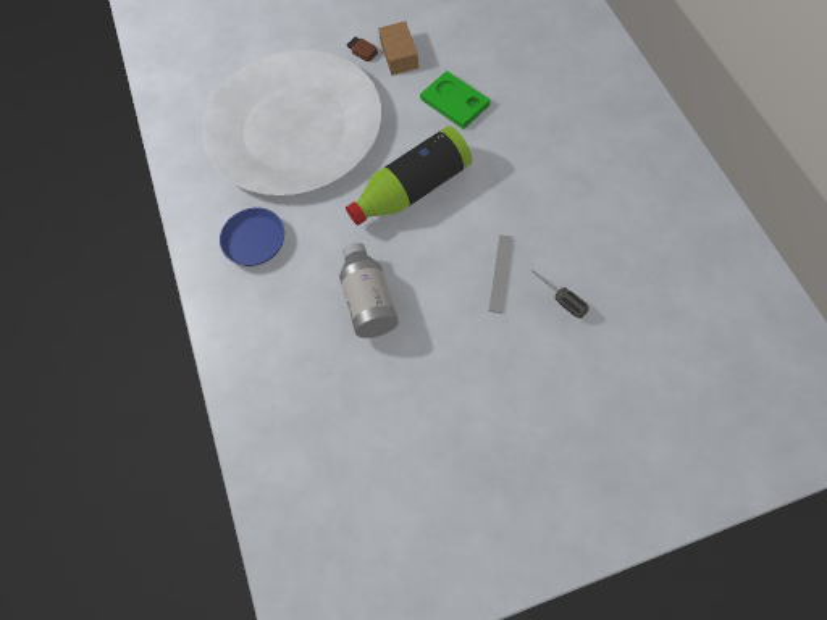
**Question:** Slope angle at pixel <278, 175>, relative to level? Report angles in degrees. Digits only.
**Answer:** 16

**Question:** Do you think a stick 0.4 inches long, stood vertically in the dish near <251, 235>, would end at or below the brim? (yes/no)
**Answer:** Yes

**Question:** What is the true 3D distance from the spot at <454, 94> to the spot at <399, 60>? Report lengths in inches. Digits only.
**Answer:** 3.9

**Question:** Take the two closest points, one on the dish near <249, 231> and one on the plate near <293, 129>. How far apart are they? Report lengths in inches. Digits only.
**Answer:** 0.8

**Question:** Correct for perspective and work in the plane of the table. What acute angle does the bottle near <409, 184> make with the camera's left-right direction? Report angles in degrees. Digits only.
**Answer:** 36

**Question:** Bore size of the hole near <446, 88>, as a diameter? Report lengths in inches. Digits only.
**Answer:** 1.2

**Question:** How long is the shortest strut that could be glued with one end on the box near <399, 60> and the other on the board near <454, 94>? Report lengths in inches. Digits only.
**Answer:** 1.7

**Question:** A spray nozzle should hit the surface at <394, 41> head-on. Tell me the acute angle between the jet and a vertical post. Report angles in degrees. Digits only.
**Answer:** 1

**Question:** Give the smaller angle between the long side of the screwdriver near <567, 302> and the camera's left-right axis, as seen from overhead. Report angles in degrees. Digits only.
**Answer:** 46

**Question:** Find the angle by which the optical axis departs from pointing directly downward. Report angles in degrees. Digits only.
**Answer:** 25

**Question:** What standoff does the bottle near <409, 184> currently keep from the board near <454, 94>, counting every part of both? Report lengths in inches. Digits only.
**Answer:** 1.5

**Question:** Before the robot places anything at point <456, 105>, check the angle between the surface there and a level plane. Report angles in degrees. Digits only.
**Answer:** 1

